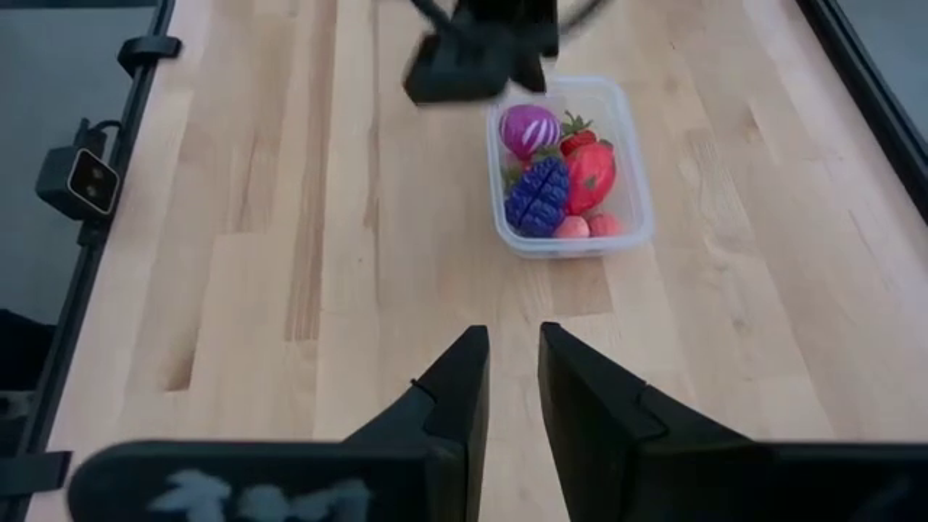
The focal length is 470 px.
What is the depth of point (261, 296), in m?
0.375
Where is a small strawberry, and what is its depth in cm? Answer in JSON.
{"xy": [574, 129], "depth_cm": 41.9}
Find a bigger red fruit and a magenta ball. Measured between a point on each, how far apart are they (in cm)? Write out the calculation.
Bigger red fruit: at (590, 161), depth ≈ 37.9 cm
Magenta ball: at (529, 125), depth ≈ 39.5 cm
Offset across the image ≈ 5.8 cm
Depth offset = 39.5 − 37.9 = 1.6 cm
Straight-line distance = √(offset across the image² + depth offset²) = √(5.8² + 1.6²) = 6.0 cm
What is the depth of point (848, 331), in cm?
37.0
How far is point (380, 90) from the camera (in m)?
0.476
